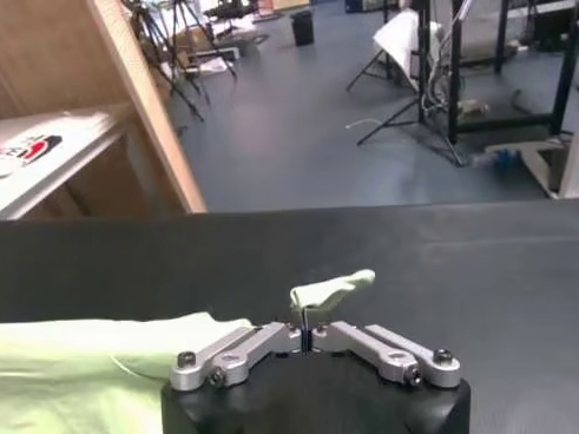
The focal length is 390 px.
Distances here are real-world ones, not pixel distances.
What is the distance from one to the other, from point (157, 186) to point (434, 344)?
3.587ft

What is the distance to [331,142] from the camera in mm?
2430

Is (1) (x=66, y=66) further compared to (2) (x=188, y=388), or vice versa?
(1) (x=66, y=66)

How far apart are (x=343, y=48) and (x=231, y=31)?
2.421 m

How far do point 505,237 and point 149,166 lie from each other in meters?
1.056

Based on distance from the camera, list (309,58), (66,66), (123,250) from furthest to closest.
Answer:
(309,58) > (66,66) > (123,250)

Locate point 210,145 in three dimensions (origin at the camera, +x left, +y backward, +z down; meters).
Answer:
(0.575, -2.820, -0.517)

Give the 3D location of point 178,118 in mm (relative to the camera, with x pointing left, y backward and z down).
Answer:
(982, -3427, -869)

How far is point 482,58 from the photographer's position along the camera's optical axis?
2.908 m

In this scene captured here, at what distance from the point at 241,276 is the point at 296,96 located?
3.052 metres

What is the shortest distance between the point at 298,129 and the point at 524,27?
6.526ft

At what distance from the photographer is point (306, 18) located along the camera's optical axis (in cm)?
463.1

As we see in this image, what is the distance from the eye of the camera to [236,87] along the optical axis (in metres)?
3.832

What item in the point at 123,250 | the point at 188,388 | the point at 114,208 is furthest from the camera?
the point at 114,208

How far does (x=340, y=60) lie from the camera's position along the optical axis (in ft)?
12.462

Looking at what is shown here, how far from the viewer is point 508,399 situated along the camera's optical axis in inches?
10.21

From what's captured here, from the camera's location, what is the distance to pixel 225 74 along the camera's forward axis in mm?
4322

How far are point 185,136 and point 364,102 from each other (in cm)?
140.3

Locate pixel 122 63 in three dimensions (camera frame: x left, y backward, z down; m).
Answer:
(0.389, -0.893, -0.356)

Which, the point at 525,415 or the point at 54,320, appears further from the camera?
the point at 54,320

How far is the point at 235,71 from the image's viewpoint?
4328 mm

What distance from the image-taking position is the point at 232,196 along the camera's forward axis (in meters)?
2.176

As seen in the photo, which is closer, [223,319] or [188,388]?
[188,388]
